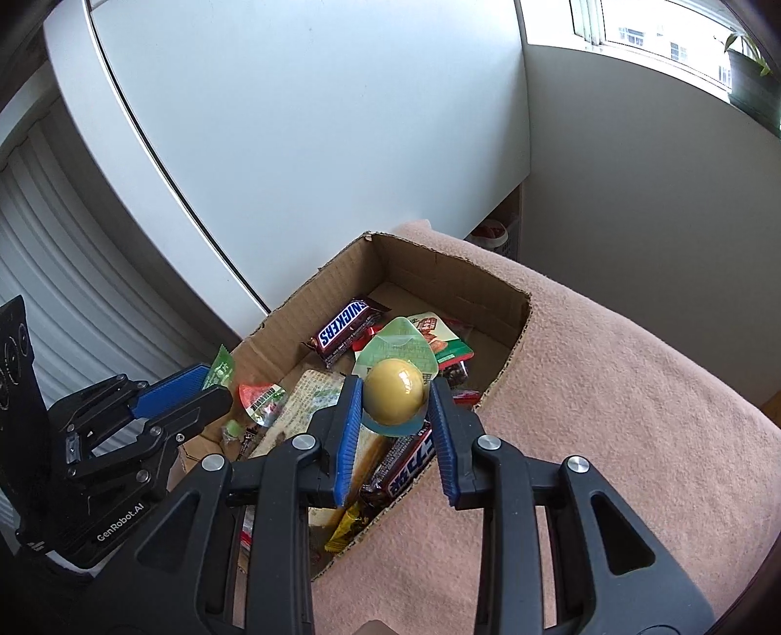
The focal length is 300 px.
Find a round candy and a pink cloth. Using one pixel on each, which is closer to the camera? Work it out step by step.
Round candy: pixel (394, 395), depth ~ 10.8 cm
Pink cloth: pixel (589, 384), depth ~ 18.9 cm
Comparison: 10.8 < 18.9
Closer to the camera: round candy
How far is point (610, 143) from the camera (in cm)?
39.4
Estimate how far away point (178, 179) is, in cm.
17.3
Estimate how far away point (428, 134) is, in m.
0.339
